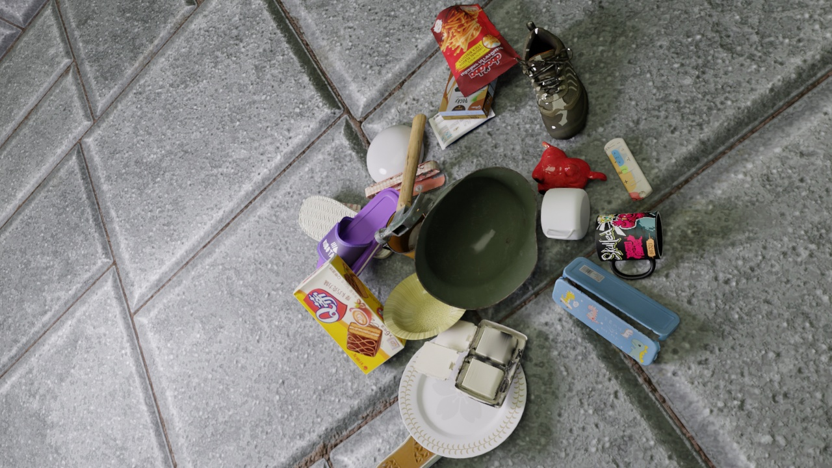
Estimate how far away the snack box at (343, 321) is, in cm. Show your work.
Edges: (313, 272), (390, 358)
Actual size ≈ 23.5 cm
Apparent size = √((390 - 313)² + (358 - 272)²) = 115 px
Focal length ≈ 600 px
Depth = focal length · actual size / apparent size = 600 · 23.5 / 115 = 122.6 cm
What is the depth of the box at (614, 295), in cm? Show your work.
Edges: (563, 269), (665, 339)
Actual size ≈ 21.6 cm
Apparent size = √((665 - 563)² + (339 - 269)²) = 124 px
Depth = focal length · actual size / apparent size = 600 · 21.6 / 124 = 104.5 cm
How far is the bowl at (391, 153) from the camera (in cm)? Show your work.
Edges: (392, 125), (382, 180)
Actual size ≈ 12.7 cm
Apparent size = √((392 - 382)² + (180 - 125)²) = 56 px
Depth = focal length · actual size / apparent size = 600 · 12.7 / 56 = 136.1 cm
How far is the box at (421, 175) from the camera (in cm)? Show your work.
Edges: (365, 196), (440, 171)
Actual size ≈ 17.3 cm
Apparent size = √((440 - 365)² + (196 - 171)²) = 79 px
Depth = focal length · actual size / apparent size = 600 · 17.3 / 79 = 131.4 cm
